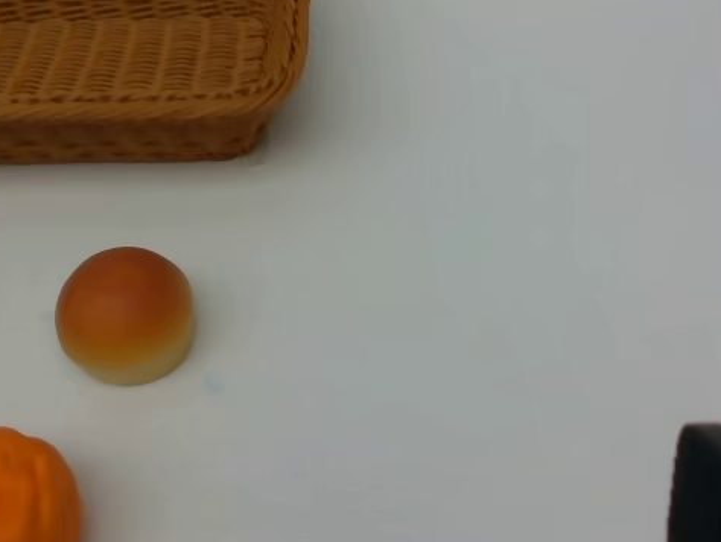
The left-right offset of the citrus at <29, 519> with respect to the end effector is 10 cm to the left.
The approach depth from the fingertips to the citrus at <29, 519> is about 18 cm.
